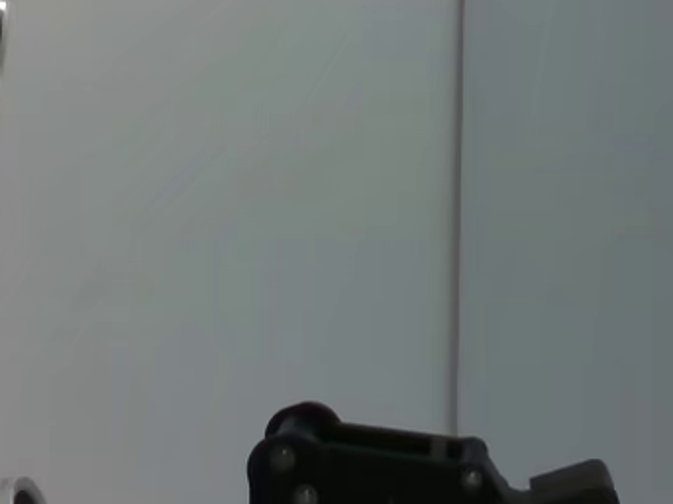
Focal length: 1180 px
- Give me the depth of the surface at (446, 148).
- 926 millimetres
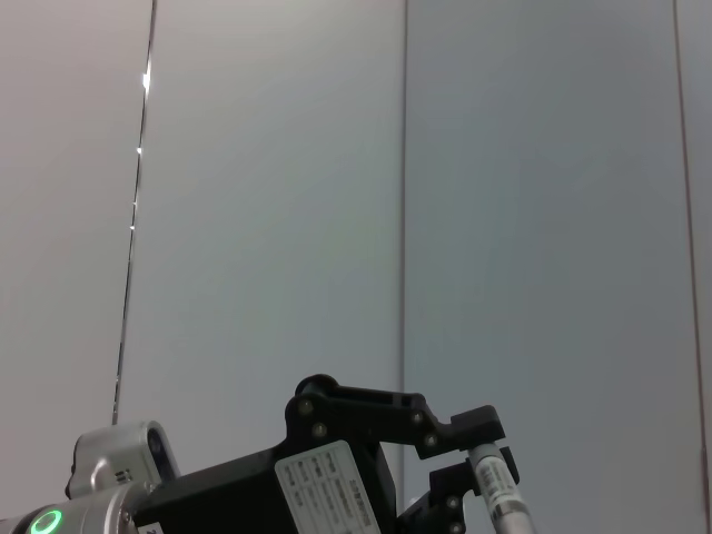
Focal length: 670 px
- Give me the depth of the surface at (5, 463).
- 672 millimetres
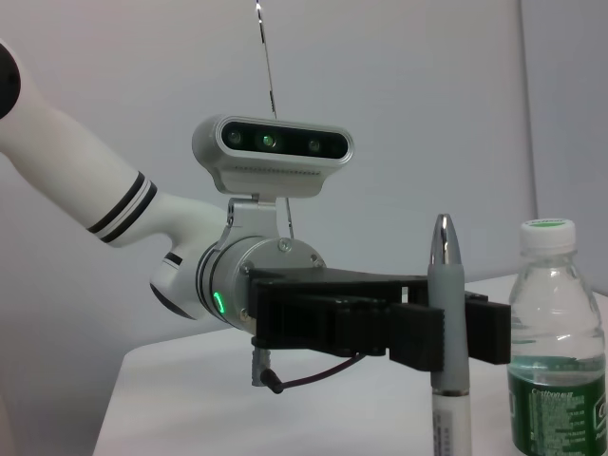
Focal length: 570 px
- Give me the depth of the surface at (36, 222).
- 713 millimetres
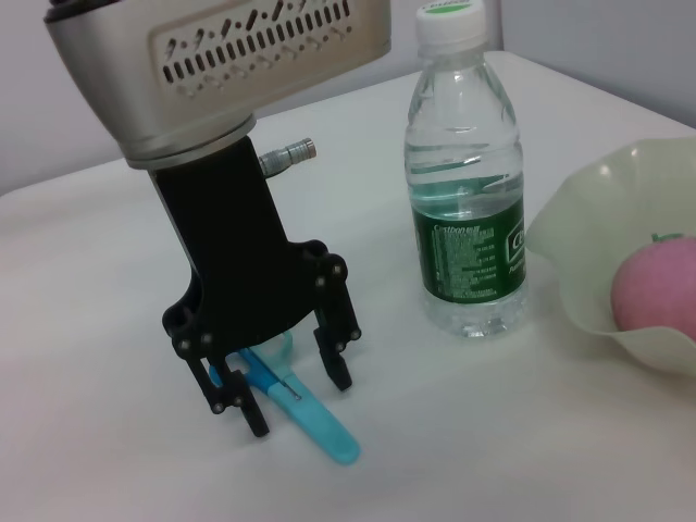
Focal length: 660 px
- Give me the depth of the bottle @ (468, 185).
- 322 millimetres
